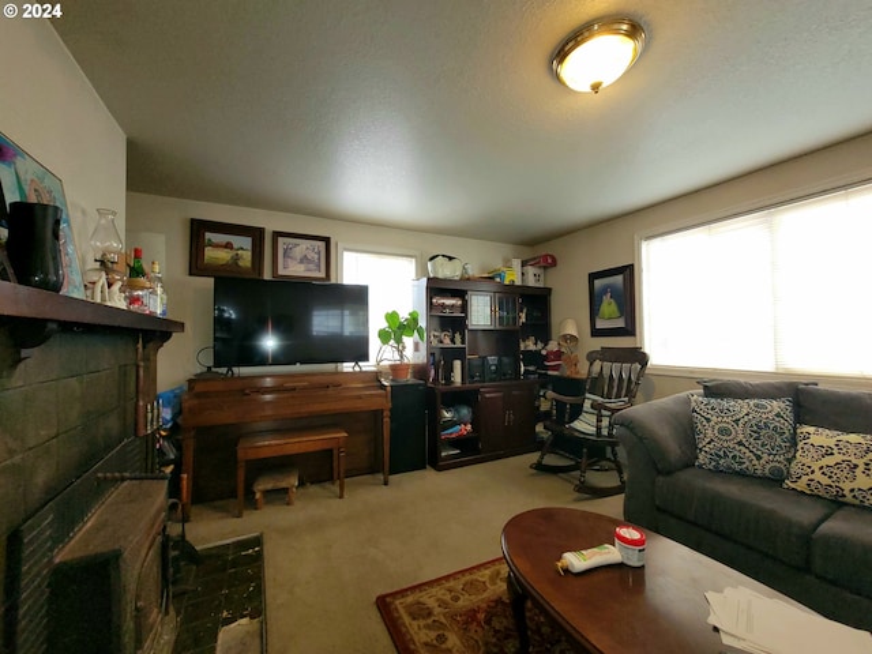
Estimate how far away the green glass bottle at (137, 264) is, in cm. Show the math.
Edges: (137, 246), (137, 278)
Physical size ≈ 16.0 cm
Size in pixels = 278 − 246 = 32 px
Focal length ≈ 350 px
Distance = focal length × physical size ÷ size in pixels = 350 × 16.0 ÷ 32 = 175.0 cm
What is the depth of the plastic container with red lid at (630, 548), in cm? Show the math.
Edges: (630, 525), (630, 566)
Physical size ≈ 14.1 cm
Size in pixels = 566 − 525 = 41 px
Distance = focal length × physical size ÷ size in pixels = 350 × 14.1 ÷ 41 = 120.4 cm
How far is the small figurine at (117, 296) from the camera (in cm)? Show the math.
Edges: (117, 280), (117, 307)
Physical size ≈ 11.4 cm
Size in pixels = 307 − 280 = 27 px
Distance = focal length × physical size ÷ size in pixels = 350 × 11.4 ÷ 27 = 147.8 cm
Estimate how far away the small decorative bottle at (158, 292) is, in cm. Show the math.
Edges: (158, 261), (158, 316)
Physical size ≈ 29.1 cm
Size in pixels = 316 − 261 = 55 px
Distance = focal length × physical size ÷ size in pixels = 350 × 29.1 ÷ 55 = 185.2 cm
